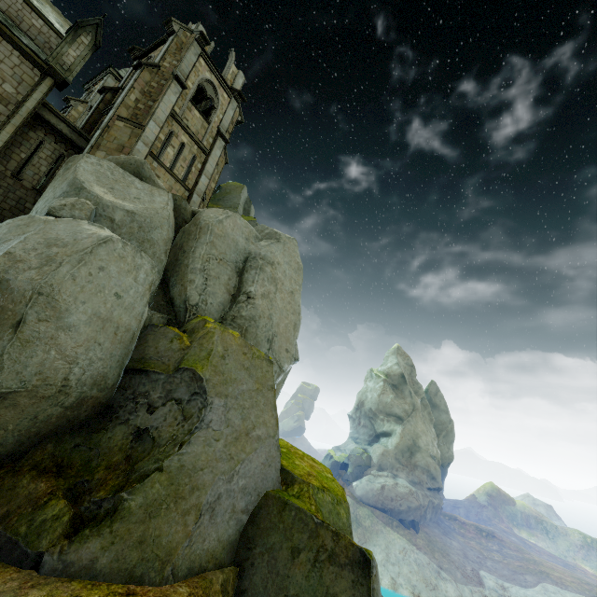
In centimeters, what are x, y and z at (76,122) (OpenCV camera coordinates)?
(-2048, -1619, 2748)

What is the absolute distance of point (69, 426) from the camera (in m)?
8.15

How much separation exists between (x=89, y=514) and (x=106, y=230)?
7479 millimetres

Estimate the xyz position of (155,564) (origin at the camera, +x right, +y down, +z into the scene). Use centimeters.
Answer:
(-308, 573, 642)

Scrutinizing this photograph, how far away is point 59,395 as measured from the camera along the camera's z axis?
24.9 feet

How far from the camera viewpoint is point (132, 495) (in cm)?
706

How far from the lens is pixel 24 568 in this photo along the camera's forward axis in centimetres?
580

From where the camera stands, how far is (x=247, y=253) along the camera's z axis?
16.6m

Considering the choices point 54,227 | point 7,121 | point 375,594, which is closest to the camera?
point 375,594

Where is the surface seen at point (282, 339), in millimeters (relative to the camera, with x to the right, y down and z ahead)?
(-912, 2266, 16672)

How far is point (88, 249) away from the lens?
7996 mm

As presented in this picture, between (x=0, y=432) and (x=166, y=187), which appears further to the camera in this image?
(x=166, y=187)

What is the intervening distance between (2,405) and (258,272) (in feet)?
35.8

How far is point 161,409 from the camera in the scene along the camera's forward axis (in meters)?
8.95

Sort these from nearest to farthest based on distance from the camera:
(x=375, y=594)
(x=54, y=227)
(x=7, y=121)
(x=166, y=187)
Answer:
(x=375, y=594) < (x=54, y=227) < (x=7, y=121) < (x=166, y=187)

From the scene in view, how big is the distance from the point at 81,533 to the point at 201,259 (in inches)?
406

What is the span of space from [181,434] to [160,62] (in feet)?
74.0

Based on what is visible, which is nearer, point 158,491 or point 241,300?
point 158,491

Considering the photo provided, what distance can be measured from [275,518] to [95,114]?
2494cm

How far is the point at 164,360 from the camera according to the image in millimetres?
9812

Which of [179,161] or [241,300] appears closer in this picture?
[241,300]

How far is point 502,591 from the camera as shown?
32781 millimetres

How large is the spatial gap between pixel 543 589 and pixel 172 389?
4897 centimetres
